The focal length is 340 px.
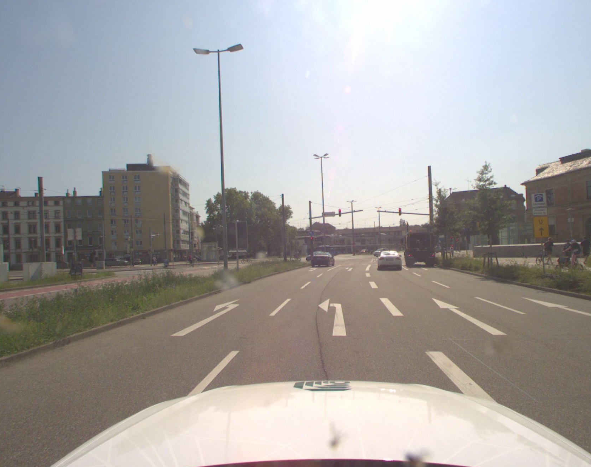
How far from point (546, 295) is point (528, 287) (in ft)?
8.43

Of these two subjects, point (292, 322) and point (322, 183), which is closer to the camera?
point (292, 322)

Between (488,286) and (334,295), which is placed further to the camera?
(488,286)

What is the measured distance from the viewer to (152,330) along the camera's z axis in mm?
7060

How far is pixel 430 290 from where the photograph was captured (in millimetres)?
12548

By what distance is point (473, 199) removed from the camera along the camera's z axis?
19.8 meters

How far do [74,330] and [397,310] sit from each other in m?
6.96

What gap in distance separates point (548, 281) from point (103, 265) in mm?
55350

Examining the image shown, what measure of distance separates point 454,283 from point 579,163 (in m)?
46.9

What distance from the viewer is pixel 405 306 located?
30.3ft

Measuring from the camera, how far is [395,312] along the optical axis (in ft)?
27.1

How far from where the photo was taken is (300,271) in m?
25.5

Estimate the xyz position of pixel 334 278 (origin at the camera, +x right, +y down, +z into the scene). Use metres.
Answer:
(2.21, 2.46, 18.67)

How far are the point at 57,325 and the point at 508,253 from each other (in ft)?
134

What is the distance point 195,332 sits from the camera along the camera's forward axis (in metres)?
6.68

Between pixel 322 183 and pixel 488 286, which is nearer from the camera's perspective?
pixel 488 286

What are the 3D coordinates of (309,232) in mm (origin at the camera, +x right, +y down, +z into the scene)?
(1690, -15, 39965)

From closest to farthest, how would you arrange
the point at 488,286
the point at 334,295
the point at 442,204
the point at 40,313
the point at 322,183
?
the point at 40,313 < the point at 334,295 < the point at 488,286 < the point at 442,204 < the point at 322,183

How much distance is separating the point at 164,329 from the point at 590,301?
11.2 meters

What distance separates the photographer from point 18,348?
535cm

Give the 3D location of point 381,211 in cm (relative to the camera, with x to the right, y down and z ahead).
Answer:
(1000, -244, 3918)

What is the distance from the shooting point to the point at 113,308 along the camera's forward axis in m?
7.95

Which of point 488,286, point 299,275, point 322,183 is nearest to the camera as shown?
point 488,286
